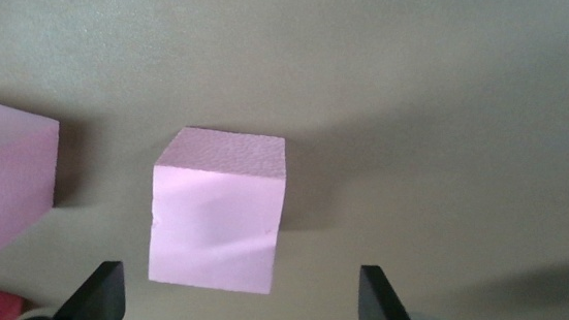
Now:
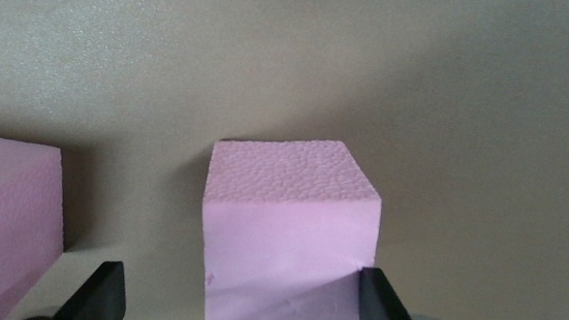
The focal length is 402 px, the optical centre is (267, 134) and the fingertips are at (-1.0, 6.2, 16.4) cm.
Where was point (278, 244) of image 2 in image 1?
[208, 204]
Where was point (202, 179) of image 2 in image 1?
[162, 151]
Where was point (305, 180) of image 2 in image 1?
[237, 160]
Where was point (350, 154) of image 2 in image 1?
[284, 148]
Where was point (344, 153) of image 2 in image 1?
[280, 146]
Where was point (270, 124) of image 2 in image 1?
[228, 118]
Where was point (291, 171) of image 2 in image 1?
[230, 153]
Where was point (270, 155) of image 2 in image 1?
[221, 141]
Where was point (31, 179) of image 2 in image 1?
[34, 142]
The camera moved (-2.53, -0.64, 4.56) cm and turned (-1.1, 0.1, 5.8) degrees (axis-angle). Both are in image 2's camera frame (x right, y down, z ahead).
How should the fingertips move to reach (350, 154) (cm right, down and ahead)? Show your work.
Same point in image 1: (284, 148)
Lens distortion: small
With the camera's turn undone = (284, 148) rotated by (1.1, -0.1, -5.8) degrees = (284, 139)
Disparity in x = 284 - 350 = -66 px
Pixels from centre = 284 - 267 = 17 px
Depth = (focal length · move right - pixels from centre · move ahead) / disparity = (402 · (-2.53) - 17 · 4.56) / (-66) = (-1017.06 - 77.52) / (-66) = -1094.58 / (-66) = 16.6 cm
Right of the camera = (x - centre x) · depth / focal length = (350 - 267) · 16.6 / 402 = 3.4 cm
Down from the camera = (y - centre y) · depth / focal length = (154 - 134) · 16.6 / 402 = 0.8 cm
Offset = (right, down, depth) - fingertips = (3.4, 0.8, 16.6) - (-1.0, 6.2, 16.4) = (4.4, -5.4, 0.2) cm
Between the fingers? no
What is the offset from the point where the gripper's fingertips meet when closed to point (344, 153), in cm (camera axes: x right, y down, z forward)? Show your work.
Same point in image 1: (280, 146)
Lens distortion: small
With the camera's turn undone = (280, 146) rotated by (1.1, -0.1, -5.8) degrees = (280, 137)
Disparity in x = 280 - 344 = -64 px
Pixels from centre = 280 - 267 = 13 px
Depth = (focal length · move right - pixels from centre · move ahead) / disparity = (402 · (-2.53) - 13 · 4.56) / (-64) = (-1017.06 - 59.28) / (-64) = -1076.34 / (-64) = 16.8 cm
Right of the camera = (x - centre x) · depth / focal length = (344 - 267) · 16.8 / 402 = 3.2 cm
Down from the camera = (y - centre y) · depth / focal length = (153 - 134) · 16.8 / 402 = 0.8 cm
Offset = (right, down, depth) - fingertips = (3.2, 0.8, 16.8) - (-1.0, 6.2, 16.4) = (4.2, -5.4, 0.4) cm
Between the fingers? no
